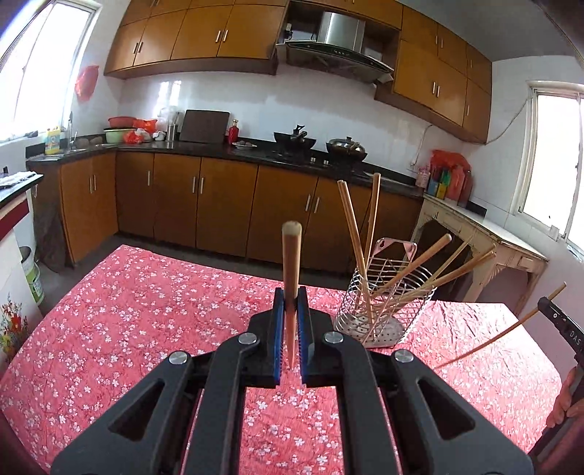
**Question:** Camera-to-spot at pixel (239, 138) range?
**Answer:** 177 cm.

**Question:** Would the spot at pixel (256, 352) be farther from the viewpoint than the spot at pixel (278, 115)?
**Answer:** No.

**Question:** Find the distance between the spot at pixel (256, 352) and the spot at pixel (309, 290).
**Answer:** 39 cm.

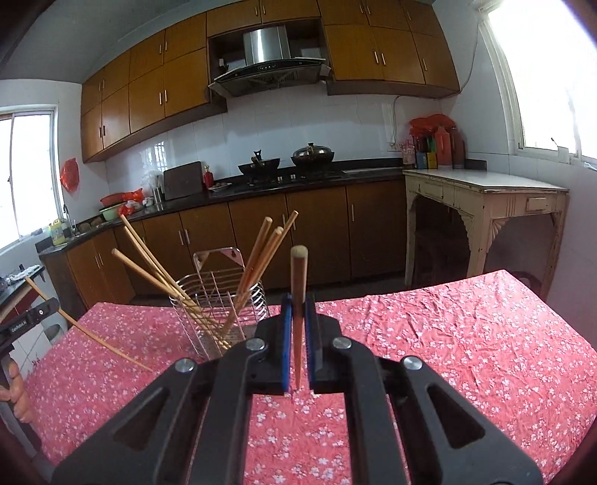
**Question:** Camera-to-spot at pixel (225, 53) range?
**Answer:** 147 cm.

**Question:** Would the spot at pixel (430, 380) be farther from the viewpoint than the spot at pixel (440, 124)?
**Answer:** No.

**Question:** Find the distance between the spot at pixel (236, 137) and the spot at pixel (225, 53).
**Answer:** 88 cm.

